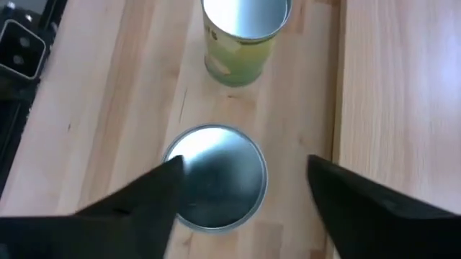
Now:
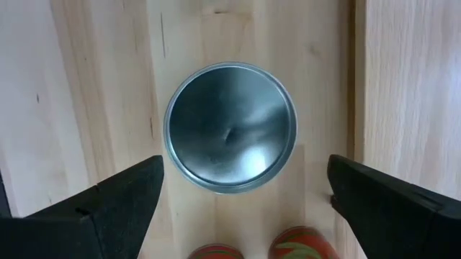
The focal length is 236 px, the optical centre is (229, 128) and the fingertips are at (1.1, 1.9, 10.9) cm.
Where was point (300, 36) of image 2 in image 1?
[292, 127]
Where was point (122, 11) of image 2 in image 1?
[159, 82]
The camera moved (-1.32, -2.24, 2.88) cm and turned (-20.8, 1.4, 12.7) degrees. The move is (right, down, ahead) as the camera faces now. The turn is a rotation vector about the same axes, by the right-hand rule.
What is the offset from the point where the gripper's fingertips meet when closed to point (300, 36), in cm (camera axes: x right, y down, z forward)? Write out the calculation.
Same point in image 1: (292, 127)
Lens distortion: small
With the camera's turn undone = (292, 127) rotated by (20.8, -1.4, -12.7) degrees = (279, 23)
Parallax in x = 279 − 300 = -21 px
Pixels from centre = 279 − 229 = 50 px
Depth = (focal length × move right − pixels from centre × move ahead) ÷ parallax = (236 × (-1.32) − 50 × 2.88) ÷ (-21) = (-311.52 − 144) ÷ (-21) = -455.52 ÷ (-21) = 21.7 cm
Right of the camera = (x − centre x) × depth ÷ focal length = (300 − 229) × 21.7 ÷ 236 = 6.5 cm
Down from the camera = (y − centre y) × depth ÷ focal length = (36 − 128) × 21.7 ÷ 236 = -8.5 cm
From the fingertips = (right, down, depth) − fingertips = (6.5, -8.5, 21.7) − (1.1, 1.9, 10.9) = (5.4, -10.4, 10.8) cm
Is that point where the fingertips would close? no
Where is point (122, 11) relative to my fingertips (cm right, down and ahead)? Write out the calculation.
Same point in image 1: (159, 82)
Lens distortion: small, but there's too little parallax to triangulate reliably
Depth by eye ≈ 19.3 cm
Right of the camera = (x − centre x) × depth ÷ focal length = (122 − 229) × 19.3 ÷ 236 = -8.8 cm
Down from the camera = (y − centre y) × depth ÷ focal length = (11 − 128) × 19.3 ÷ 236 = -9.6 cm
From the fingertips = (right, down, depth) − fingertips = (-8.8, -9.6, 19.3) − (1.1, 1.9, 10.9) = (-9.9, -11.5, 8.4) cm
Is that point where the fingertips would close? no
